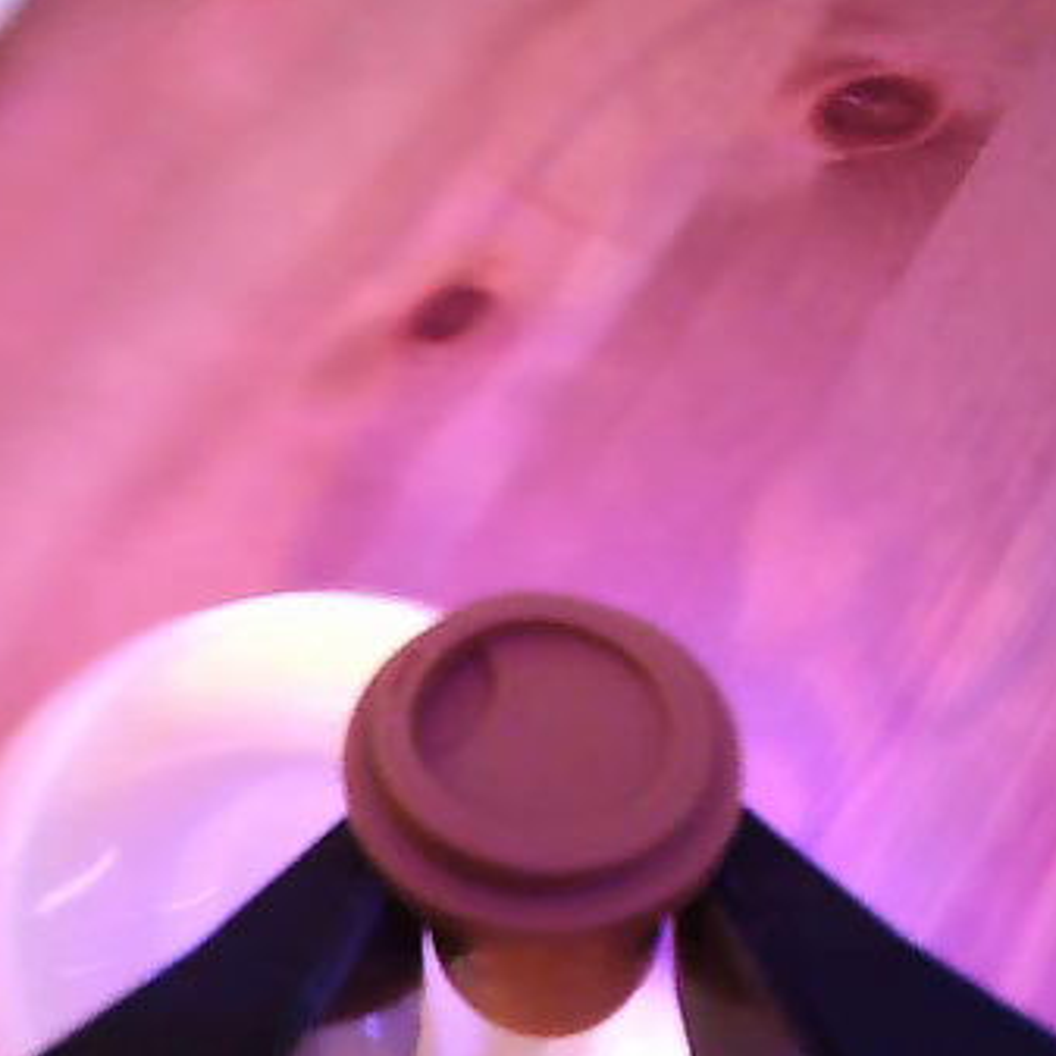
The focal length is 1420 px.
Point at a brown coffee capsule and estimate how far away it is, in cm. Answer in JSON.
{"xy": [540, 769], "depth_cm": 9.5}
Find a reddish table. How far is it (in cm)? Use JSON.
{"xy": [976, 361], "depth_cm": 29.1}
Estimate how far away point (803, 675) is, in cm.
26.4
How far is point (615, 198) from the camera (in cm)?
30.3
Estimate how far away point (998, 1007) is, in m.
0.09
